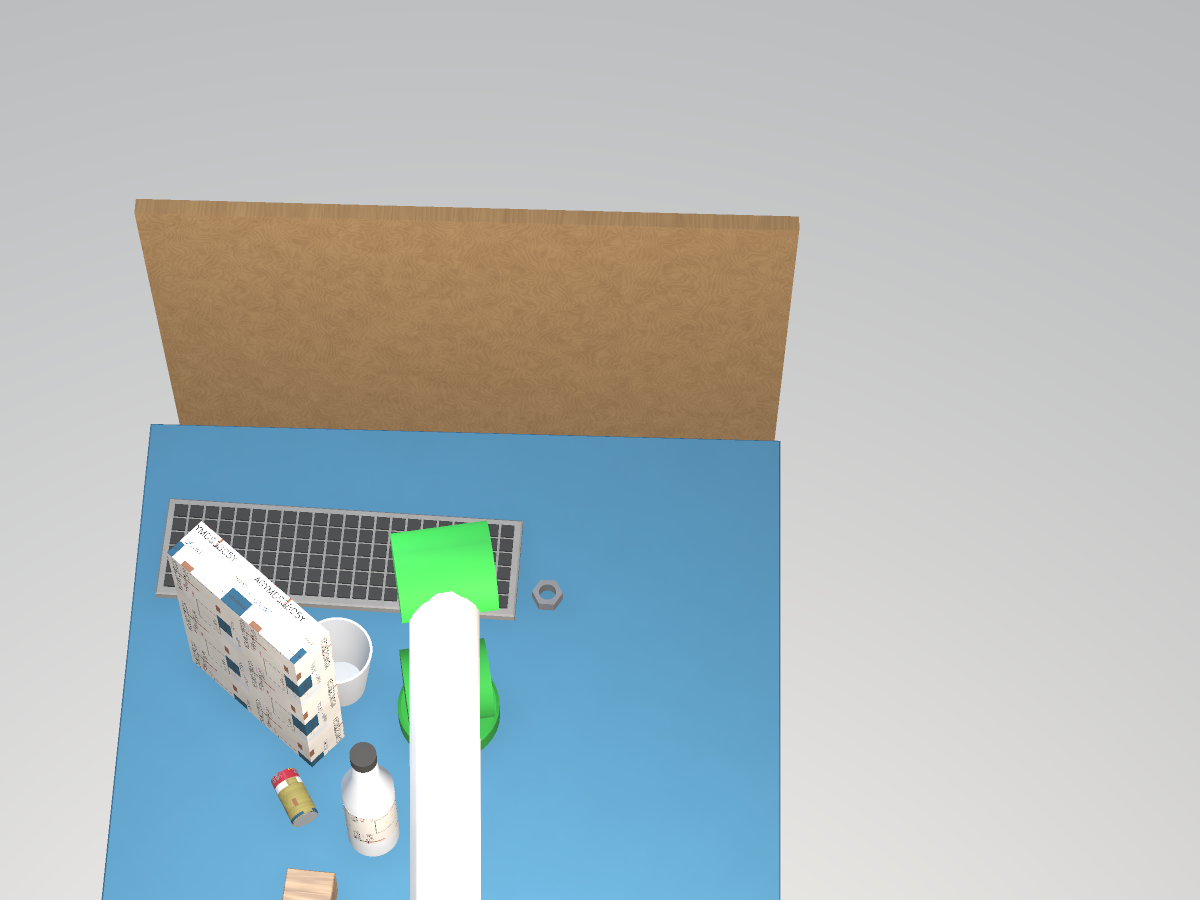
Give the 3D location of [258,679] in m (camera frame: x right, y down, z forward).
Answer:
(-0.391, 0.263, 3.762)

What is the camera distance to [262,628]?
142.73 inches

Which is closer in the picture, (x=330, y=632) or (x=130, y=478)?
(x=330, y=632)

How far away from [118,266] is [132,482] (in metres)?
0.38

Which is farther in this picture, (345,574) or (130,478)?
(130,478)

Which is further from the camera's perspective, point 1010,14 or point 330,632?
point 1010,14

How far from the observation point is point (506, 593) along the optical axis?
3954mm

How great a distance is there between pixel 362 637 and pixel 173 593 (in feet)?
0.85

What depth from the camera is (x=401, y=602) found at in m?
3.31

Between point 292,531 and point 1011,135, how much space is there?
1.66 metres

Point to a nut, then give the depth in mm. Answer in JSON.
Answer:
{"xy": [547, 587], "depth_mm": 3967}

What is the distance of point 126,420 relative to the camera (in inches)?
193.02

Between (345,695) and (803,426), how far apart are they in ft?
4.11

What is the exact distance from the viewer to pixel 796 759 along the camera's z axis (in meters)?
4.65

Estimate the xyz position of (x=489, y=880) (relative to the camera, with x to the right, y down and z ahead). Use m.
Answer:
(-0.128, 0.498, 3.798)

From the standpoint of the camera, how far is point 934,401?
4931 mm

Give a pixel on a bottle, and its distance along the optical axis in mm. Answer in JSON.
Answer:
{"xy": [369, 803], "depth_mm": 3680}

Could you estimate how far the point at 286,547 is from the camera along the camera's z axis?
3980mm

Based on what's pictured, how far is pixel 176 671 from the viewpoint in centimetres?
391.9
